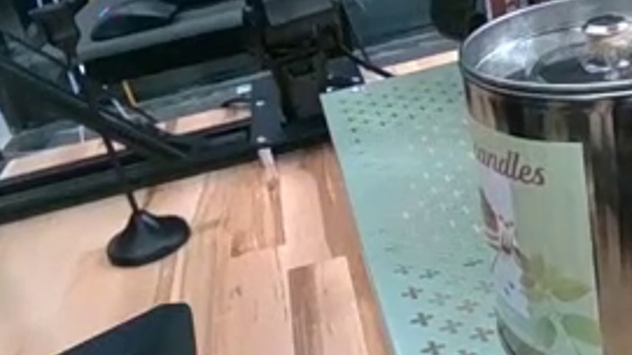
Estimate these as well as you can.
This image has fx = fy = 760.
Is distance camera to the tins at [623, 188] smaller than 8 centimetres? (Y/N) N
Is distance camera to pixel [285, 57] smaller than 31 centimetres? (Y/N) N
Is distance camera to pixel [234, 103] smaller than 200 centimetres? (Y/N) Y
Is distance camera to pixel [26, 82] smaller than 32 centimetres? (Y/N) N
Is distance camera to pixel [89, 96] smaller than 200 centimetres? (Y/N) Y
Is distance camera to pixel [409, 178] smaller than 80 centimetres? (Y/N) Y
